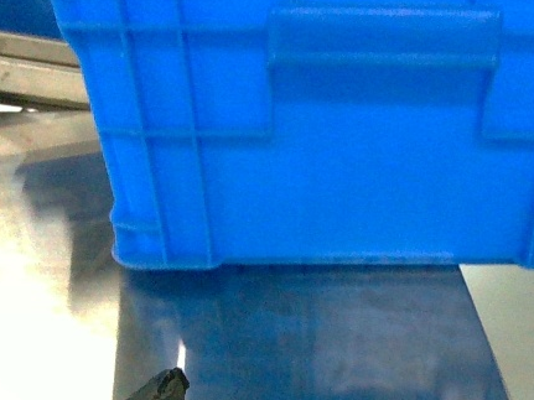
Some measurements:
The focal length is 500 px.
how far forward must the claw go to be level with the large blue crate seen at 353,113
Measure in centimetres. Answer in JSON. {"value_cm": 19.1}
